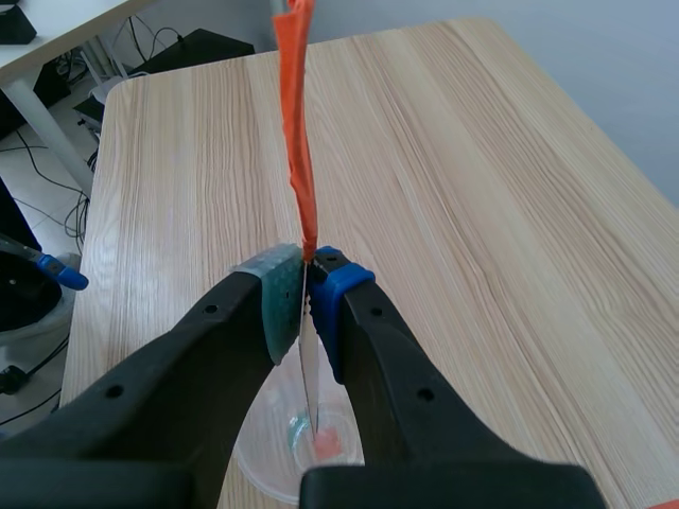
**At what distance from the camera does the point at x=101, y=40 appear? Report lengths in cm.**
128.8

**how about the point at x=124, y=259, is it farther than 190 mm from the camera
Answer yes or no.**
yes

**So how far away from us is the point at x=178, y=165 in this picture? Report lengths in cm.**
48.7

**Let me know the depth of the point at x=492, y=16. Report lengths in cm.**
79.5

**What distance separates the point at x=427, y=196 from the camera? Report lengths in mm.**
446

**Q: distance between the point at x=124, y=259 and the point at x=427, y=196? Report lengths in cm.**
31.8

